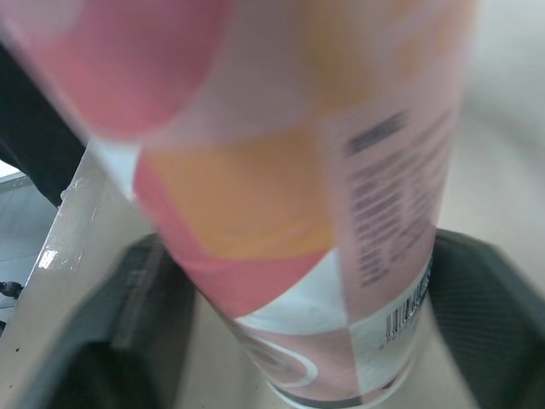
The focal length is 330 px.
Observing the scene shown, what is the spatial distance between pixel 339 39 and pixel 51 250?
187 millimetres

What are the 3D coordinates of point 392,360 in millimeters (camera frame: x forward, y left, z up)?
(78, -28, -36)

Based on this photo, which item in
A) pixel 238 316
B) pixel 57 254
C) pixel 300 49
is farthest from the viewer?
pixel 57 254

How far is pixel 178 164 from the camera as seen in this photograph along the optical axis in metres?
0.05

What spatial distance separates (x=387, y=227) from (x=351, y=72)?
0.082ft

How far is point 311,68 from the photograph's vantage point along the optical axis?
0.04 meters

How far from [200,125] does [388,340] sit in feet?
0.19

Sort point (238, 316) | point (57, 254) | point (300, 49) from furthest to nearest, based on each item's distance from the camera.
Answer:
point (57, 254) → point (238, 316) → point (300, 49)

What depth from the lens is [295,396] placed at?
8.3cm

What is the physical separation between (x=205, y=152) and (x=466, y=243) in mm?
58

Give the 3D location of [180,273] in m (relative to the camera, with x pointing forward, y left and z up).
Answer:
(0.068, 0.019, -0.014)

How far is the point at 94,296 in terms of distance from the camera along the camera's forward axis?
0.197ft

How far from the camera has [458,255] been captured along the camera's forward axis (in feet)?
0.23

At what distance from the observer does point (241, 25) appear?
39 millimetres

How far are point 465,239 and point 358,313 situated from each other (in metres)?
0.03

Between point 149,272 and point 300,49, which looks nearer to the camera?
point 300,49

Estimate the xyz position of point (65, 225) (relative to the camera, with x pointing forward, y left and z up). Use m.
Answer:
(0.185, 0.117, -0.011)

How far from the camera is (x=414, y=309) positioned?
7.3cm

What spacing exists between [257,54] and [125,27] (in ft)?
0.05

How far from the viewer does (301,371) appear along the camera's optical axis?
0.236 ft

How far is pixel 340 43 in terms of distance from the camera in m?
0.04

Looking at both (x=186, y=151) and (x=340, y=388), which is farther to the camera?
(x=340, y=388)

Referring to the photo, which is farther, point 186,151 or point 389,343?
point 389,343
